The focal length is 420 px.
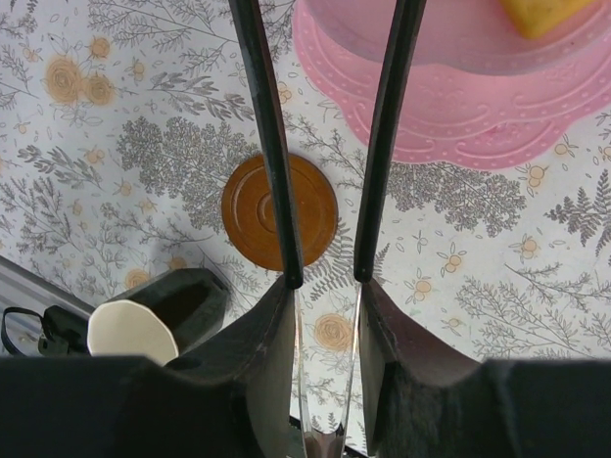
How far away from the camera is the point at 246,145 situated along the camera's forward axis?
0.39 metres

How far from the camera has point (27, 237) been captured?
0.50m

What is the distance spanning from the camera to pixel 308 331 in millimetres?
418

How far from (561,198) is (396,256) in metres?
0.14

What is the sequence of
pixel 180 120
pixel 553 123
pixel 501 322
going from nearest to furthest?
1. pixel 553 123
2. pixel 501 322
3. pixel 180 120

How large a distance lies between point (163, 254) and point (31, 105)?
0.20 metres

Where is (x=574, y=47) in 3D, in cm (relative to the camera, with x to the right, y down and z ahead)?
(13.5, -9.1, 20.4)

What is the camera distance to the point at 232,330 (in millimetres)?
94

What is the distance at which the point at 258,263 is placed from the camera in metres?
0.40

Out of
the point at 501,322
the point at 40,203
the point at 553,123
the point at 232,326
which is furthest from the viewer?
the point at 40,203

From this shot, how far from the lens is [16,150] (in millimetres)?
471

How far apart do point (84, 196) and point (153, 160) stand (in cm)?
9.7

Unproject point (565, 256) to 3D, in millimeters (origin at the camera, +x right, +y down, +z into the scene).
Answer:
(212, 23, 331)

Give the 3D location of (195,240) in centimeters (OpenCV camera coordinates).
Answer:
(-11.0, 1.1, 43.1)

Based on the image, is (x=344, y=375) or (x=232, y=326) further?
(x=344, y=375)

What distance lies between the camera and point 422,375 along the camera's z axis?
6.2cm

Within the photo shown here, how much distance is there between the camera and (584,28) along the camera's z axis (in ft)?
0.66

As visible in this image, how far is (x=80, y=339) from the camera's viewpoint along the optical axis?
0.49m

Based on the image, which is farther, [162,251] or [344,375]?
[162,251]

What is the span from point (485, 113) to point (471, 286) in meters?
0.18

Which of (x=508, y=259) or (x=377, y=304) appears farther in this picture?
(x=508, y=259)

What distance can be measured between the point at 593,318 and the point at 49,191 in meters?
0.55

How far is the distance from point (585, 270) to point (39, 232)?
1.801 feet
